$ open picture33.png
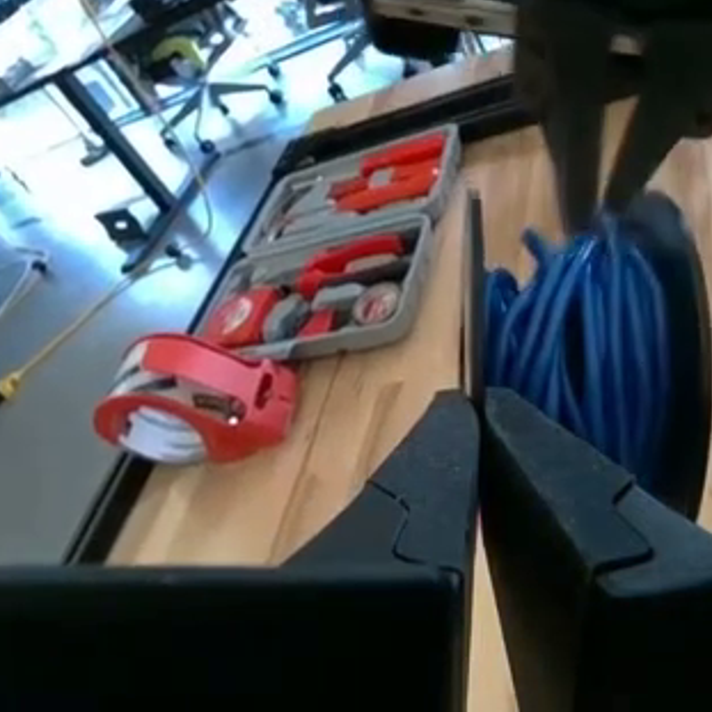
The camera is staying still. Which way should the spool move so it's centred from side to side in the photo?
right

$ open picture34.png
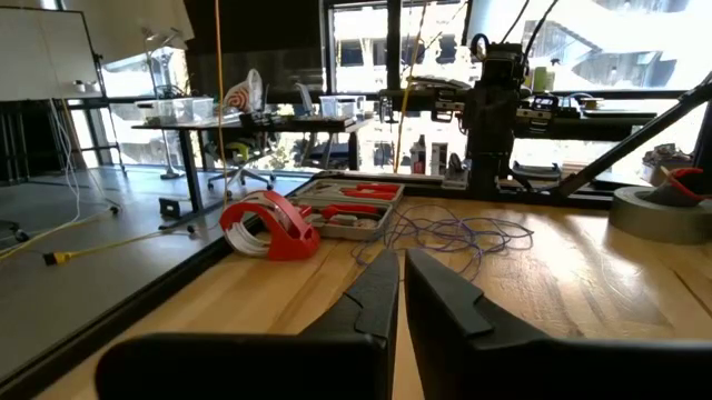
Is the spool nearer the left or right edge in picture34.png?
right

